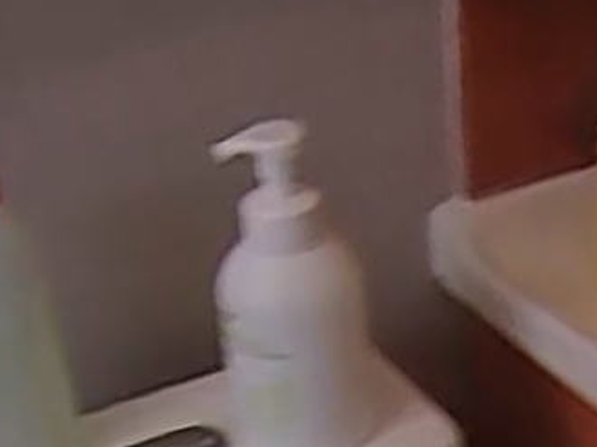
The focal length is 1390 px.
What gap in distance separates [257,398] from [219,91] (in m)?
0.227

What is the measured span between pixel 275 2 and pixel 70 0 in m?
0.193

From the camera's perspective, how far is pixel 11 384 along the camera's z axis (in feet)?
2.961

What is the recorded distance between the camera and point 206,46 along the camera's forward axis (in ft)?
2.895

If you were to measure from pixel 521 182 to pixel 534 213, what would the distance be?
0.086ft

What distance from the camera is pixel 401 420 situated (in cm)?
87.7

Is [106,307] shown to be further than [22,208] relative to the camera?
Yes

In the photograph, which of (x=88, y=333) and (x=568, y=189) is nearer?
(x=88, y=333)

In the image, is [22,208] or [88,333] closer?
[22,208]

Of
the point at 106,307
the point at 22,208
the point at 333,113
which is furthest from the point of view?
the point at 333,113

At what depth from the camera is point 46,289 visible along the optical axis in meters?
0.856

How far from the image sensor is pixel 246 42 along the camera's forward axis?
2.990 feet

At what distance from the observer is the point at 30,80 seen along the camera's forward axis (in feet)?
2.807

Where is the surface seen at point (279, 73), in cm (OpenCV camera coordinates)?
(-1.3, -10.5, 96.5)

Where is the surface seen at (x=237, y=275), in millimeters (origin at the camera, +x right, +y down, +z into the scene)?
(-36, 31, 826)

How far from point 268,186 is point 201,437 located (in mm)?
179

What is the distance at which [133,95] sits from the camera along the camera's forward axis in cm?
90.1

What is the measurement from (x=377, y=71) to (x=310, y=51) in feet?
0.321

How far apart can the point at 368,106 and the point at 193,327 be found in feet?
0.764

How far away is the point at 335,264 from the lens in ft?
2.719

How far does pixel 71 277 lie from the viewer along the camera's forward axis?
33.70 inches

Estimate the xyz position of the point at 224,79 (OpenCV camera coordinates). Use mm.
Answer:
(-50, -97, 936)

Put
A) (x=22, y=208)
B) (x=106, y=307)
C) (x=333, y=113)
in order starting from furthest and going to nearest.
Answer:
1. (x=333, y=113)
2. (x=106, y=307)
3. (x=22, y=208)
